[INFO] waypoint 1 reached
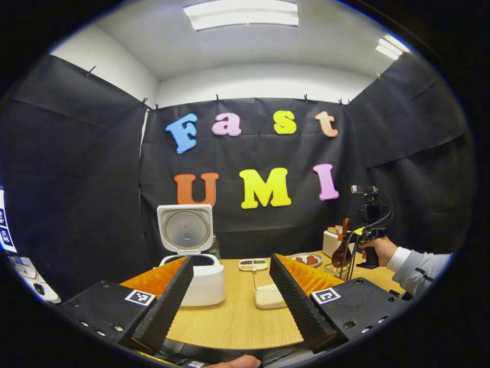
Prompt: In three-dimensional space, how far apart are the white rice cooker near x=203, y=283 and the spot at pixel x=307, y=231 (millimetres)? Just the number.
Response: 821

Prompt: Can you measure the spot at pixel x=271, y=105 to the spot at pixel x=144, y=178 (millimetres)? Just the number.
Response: 1160

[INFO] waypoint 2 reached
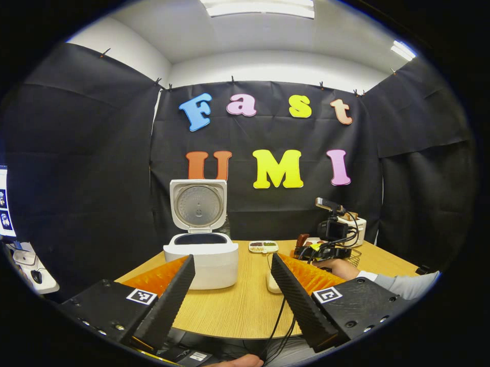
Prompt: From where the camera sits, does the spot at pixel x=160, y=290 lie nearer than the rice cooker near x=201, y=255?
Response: Yep.

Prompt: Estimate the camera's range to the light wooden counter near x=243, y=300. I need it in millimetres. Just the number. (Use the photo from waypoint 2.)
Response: 334

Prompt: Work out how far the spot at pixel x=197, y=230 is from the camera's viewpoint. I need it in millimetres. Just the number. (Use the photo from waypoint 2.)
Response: 623

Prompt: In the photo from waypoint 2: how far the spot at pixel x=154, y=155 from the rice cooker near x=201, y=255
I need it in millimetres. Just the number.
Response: 935

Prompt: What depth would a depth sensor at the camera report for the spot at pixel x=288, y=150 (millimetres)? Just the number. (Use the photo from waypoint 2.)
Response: 1040

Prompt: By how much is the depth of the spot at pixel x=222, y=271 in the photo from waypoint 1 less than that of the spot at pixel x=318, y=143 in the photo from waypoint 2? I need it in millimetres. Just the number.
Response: 624

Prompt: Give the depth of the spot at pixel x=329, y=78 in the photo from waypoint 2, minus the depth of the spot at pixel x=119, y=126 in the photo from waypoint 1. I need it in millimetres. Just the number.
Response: 273

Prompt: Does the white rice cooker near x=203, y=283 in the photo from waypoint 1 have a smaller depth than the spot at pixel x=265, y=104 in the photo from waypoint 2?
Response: Yep.

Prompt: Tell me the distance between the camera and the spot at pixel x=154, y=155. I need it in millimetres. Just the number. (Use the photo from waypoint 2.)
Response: 1006

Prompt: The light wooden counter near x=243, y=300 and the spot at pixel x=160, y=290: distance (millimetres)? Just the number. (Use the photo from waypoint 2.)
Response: 390

